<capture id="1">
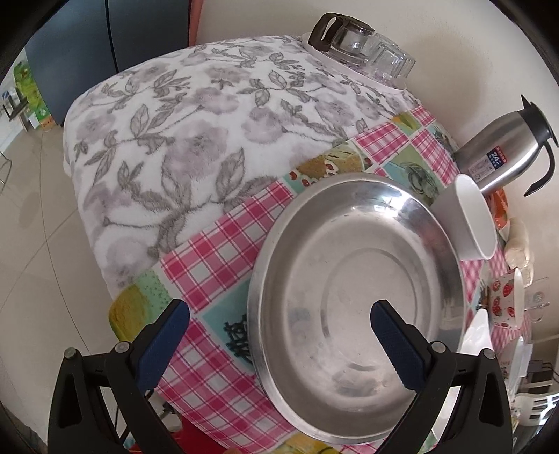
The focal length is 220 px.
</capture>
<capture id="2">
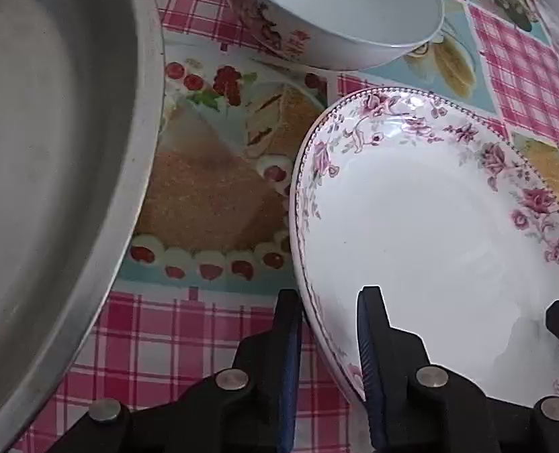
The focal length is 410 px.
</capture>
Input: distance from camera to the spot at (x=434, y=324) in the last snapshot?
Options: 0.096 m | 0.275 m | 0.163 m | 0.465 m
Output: 0.163 m
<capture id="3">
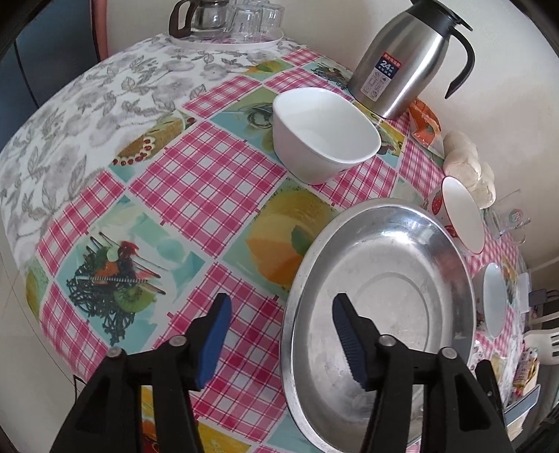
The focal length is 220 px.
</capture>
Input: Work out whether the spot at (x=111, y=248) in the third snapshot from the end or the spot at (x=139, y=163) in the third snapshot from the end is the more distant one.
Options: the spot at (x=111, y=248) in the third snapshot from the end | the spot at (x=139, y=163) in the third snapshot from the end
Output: the spot at (x=139, y=163) in the third snapshot from the end
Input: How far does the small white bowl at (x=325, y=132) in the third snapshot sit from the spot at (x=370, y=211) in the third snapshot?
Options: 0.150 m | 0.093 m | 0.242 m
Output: 0.150 m
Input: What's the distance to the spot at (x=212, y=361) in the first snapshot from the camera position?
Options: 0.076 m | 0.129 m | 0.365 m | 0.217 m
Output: 0.129 m
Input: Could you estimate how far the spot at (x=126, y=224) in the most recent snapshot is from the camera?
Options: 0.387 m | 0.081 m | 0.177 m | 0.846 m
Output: 0.177 m
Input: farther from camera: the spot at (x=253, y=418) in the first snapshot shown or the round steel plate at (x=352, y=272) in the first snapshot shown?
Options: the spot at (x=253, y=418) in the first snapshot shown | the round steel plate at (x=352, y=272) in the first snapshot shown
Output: the round steel plate at (x=352, y=272) in the first snapshot shown
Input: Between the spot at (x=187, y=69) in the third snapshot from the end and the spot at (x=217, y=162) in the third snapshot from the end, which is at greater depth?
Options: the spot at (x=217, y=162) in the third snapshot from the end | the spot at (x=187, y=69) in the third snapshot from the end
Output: the spot at (x=187, y=69) in the third snapshot from the end
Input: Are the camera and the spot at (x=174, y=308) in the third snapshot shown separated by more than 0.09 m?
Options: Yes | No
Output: Yes
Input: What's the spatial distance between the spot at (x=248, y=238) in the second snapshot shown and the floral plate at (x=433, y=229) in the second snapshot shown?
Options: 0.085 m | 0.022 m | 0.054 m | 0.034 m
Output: 0.085 m
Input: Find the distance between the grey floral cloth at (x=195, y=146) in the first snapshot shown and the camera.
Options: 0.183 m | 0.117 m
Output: 0.183 m
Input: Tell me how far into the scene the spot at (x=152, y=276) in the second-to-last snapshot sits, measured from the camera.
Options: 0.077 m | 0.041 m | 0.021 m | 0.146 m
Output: 0.146 m
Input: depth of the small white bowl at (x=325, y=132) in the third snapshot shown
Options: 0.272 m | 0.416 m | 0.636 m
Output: 0.272 m
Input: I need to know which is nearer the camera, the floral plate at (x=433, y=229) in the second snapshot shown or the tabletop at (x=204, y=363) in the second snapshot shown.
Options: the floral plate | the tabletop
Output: the tabletop
